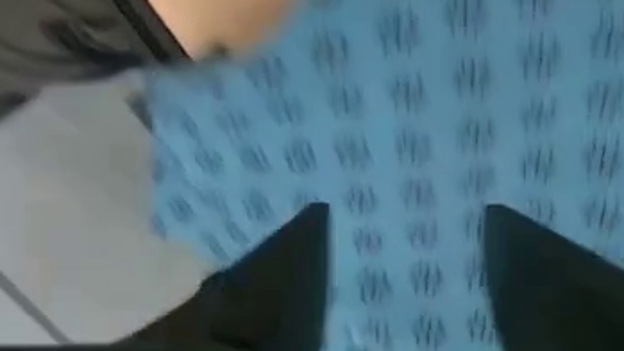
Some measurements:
I need to know if pixel column 140, row 0 is closer than 10 cm to the camera.

No.

Check which of pixel column 549, row 249 and pixel column 215, row 31 is farther from the camera.

Pixel column 215, row 31.

the depth at pixel column 151, row 43?

Approximately 25.1 cm.

which is deeper pixel column 608, row 337 or pixel column 517, row 321

Pixel column 517, row 321.

What distance is pixel column 574, row 269 from the camera at?

Approximately 7.5 cm.

